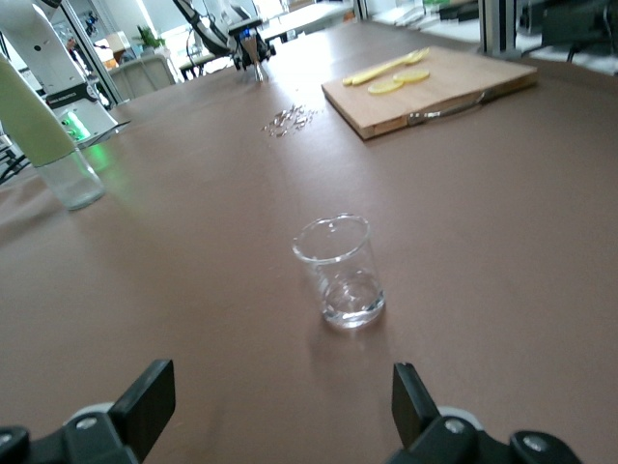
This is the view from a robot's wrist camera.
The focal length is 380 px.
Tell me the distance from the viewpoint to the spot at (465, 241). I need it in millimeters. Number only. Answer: 276
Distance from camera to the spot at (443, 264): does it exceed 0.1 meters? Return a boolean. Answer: true
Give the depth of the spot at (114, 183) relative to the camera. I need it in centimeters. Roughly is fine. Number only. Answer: 68
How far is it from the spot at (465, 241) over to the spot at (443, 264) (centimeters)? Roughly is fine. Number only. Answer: 3
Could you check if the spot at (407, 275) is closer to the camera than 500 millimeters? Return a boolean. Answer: true
